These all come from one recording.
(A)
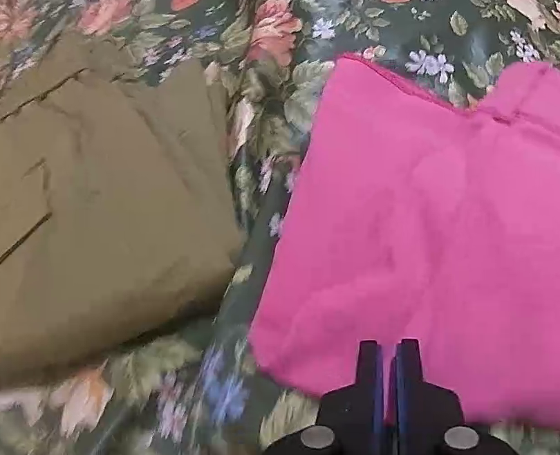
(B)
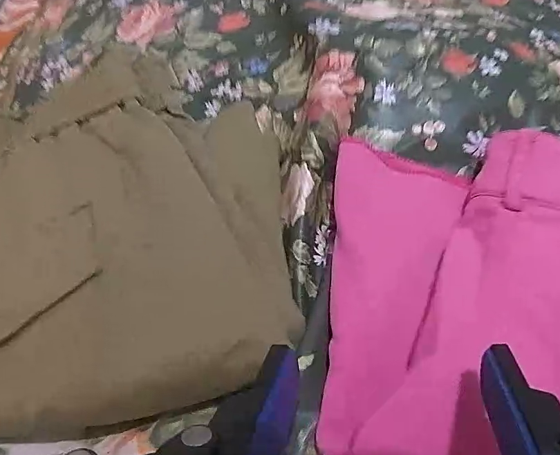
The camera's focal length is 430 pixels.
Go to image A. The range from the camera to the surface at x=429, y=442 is 7.1 centimetres.
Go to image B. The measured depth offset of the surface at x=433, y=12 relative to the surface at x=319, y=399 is 14.9 centimetres.
